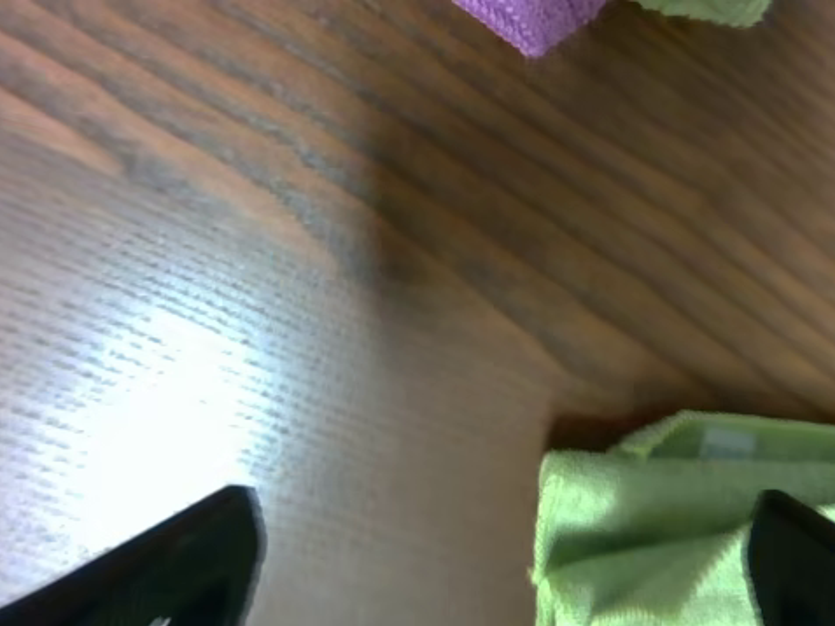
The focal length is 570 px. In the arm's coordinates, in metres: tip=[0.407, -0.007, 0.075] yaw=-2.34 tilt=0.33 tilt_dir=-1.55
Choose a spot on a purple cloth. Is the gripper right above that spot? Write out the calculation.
Purple cloth: pixel (538, 28)
Going straight down, the gripper lands at: (431, 365)
Gap right in the picture ≈ 0.023 m
Gap up in the picture ≈ 0.091 m
Picture right, in the arm's axes = (cos(yaw), sin(yaw)) = (cos(-2.34), sin(-2.34)) = (-0.696, -0.718)
Picture up, in the arm's axes = (-sin(yaw), cos(yaw)) = (0.718, -0.696)
Move = gap right × picture right + gap up × picture up = 0.023 × (-0.696, -0.718) + 0.091 × (0.718, -0.696) = (0.049, -0.080) m
Target = tip + move = (0.407, -0.007) + (0.049, -0.080) = (0.456, -0.087) m
Length of the move = √(0.049² + (-0.080)²) = 0.094 m
Lined up (within 0.02 m)? 0.094 ≥ 0.02, so no
